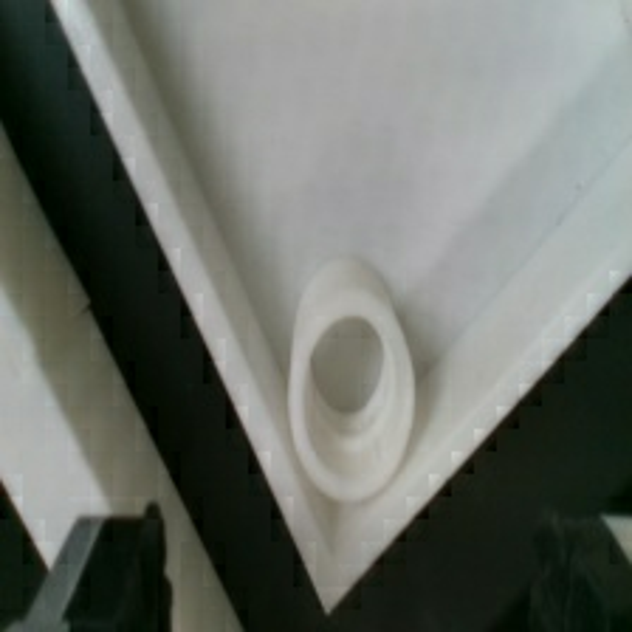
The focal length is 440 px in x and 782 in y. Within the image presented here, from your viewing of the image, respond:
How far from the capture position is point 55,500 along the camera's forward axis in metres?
0.117

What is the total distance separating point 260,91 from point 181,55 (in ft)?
0.075

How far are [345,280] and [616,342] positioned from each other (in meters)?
0.090

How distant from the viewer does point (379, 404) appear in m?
0.134

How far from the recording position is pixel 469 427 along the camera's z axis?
11.7 centimetres

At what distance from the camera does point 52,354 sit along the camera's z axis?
0.118 m

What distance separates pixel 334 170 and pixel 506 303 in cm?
5.7

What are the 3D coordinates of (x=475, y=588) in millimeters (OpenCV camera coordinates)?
(53, 54, 154)

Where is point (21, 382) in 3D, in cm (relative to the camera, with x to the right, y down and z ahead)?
(-7.5, 1.0, 11.3)

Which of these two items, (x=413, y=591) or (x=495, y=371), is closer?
(x=495, y=371)

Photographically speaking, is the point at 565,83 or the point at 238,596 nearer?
the point at 565,83

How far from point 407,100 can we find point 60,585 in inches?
4.24

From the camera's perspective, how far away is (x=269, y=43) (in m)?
0.128

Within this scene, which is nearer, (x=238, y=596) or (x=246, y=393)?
(x=246, y=393)

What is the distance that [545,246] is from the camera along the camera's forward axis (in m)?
0.138

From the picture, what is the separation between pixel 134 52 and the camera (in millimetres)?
122

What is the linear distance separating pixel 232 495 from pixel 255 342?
0.110 feet

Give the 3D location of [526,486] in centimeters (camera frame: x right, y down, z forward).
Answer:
(6.9, 3.3, 14.9)

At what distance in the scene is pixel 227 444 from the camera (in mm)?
144

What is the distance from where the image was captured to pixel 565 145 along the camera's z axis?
0.134 meters

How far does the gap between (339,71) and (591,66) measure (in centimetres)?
7.4
